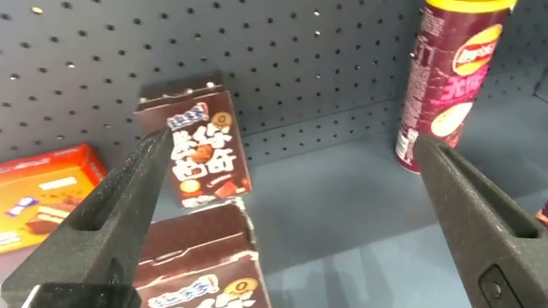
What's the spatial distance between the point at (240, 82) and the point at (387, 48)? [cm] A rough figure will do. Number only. 18
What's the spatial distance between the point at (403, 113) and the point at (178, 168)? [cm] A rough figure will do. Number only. 27
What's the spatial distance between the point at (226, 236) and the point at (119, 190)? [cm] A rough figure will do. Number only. 9
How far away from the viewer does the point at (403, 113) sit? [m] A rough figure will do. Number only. 0.36
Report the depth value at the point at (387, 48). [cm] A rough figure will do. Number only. 37
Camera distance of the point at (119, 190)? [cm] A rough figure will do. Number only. 8
